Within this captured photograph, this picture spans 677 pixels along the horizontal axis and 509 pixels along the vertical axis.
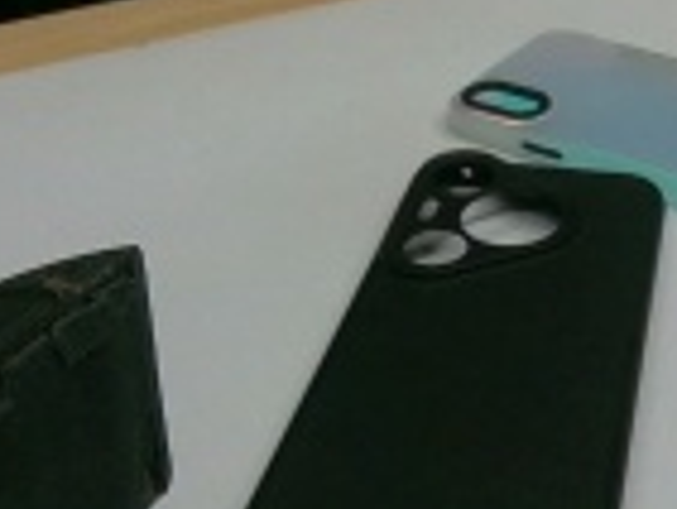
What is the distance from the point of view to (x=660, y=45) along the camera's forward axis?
1.293 ft

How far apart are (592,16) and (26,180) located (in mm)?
222

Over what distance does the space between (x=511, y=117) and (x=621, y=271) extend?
0.09m

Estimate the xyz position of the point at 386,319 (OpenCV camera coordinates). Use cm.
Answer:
(1.3, 1.6, 26.7)

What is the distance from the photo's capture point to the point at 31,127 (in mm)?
391

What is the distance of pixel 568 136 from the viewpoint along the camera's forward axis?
0.33 m

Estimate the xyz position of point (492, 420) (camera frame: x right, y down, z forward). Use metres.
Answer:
(0.035, 0.038, 0.235)

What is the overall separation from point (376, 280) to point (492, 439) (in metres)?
0.07

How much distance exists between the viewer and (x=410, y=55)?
0.41 metres

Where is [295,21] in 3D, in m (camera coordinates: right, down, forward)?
(-0.015, -0.096, 0.442)

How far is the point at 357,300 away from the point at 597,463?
8.2cm

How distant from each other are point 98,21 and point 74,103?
0.11 m

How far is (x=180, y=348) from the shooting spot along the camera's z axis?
28.6cm

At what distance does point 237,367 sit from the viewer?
27.7 cm

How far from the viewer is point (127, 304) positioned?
0.293 feet

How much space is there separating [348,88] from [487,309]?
0.15 metres

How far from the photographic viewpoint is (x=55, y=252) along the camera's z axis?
329 millimetres

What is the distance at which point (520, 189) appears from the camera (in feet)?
1.01
